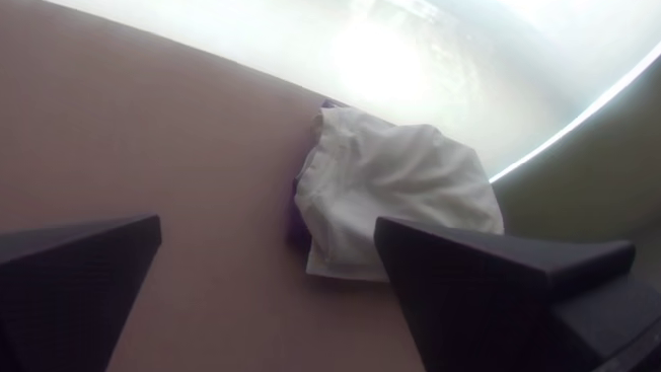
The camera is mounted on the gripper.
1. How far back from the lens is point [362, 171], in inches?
16 inches.
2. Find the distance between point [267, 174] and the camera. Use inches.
17 inches.
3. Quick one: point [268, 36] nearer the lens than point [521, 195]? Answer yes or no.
Yes.
